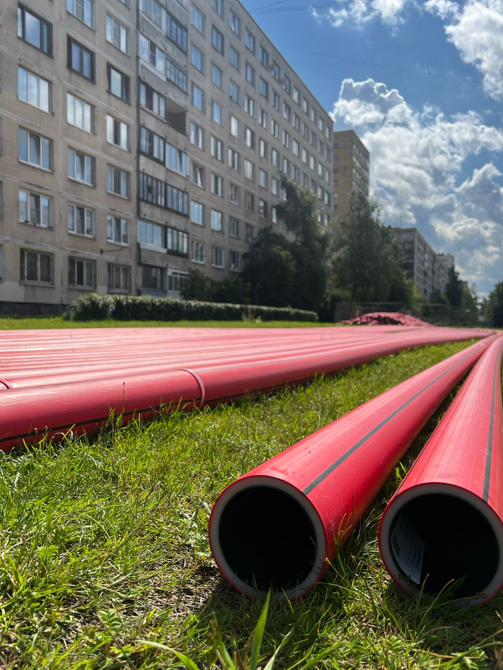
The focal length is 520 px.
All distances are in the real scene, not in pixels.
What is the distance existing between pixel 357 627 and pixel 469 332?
16571mm

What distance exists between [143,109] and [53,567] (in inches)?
1210

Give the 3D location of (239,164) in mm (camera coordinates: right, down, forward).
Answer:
(-878, -13242, 40626)

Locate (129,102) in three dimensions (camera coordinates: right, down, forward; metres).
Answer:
(-6.44, -12.33, 28.01)

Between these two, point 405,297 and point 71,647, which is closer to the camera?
point 71,647

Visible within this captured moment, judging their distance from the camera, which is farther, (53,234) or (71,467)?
(53,234)

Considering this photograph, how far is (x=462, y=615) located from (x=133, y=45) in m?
32.2

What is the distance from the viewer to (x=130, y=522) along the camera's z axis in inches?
68.2

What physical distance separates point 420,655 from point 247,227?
41381 millimetres

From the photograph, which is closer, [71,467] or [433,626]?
[433,626]

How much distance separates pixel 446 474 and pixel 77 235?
25166 millimetres

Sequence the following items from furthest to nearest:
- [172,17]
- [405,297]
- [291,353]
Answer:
[405,297]
[172,17]
[291,353]

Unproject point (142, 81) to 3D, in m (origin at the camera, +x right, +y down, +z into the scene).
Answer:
(-5.94, -13.86, 28.85)

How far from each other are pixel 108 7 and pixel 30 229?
42.3 ft

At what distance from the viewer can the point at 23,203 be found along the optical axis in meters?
21.8

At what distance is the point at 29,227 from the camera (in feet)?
71.5

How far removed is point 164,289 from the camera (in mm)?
30865

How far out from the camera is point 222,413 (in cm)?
332

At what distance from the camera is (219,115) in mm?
38100

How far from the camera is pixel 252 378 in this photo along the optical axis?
374cm

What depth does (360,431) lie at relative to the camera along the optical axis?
1.96 metres

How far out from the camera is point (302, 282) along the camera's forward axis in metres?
41.0

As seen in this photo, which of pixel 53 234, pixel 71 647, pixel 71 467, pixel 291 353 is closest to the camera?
pixel 71 647
